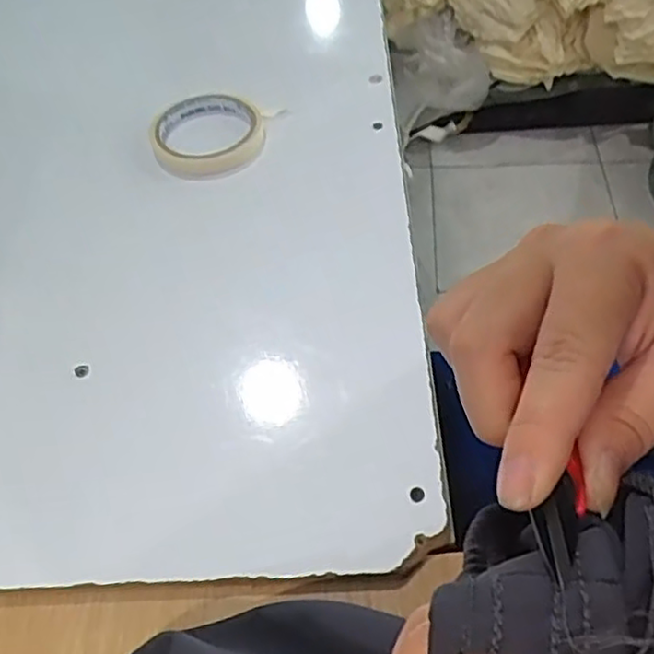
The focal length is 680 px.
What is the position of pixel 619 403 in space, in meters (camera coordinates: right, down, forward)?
(0.082, 0.022, 0.190)

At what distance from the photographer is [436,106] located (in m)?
1.641

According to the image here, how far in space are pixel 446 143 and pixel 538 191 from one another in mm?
251

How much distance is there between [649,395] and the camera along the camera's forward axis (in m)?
0.192

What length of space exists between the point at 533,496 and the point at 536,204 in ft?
5.117

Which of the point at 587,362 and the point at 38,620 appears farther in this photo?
the point at 38,620

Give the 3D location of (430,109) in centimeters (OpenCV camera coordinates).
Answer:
(25.0, -52.6, 163.6)

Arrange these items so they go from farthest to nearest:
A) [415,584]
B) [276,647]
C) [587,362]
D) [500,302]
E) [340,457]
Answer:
[340,457], [415,584], [276,647], [500,302], [587,362]

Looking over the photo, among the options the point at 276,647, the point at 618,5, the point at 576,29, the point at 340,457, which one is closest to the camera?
the point at 276,647

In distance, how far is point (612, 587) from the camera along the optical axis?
0.505 ft

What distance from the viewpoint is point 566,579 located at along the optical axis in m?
0.158

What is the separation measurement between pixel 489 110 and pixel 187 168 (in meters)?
1.293

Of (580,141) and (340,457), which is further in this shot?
(580,141)

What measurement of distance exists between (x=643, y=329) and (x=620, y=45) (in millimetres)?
1524

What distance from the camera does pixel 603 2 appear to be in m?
1.441

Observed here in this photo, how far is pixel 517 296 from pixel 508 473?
0.058 metres

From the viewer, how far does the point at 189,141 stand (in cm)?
59.1

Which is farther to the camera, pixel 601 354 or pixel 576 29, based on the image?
pixel 576 29

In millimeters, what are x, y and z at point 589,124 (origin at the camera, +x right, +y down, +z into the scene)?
(649, -501, 1676)

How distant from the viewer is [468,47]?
1632mm

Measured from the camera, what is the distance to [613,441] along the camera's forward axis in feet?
0.607

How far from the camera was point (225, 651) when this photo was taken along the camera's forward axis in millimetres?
305

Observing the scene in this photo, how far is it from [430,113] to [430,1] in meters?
0.278
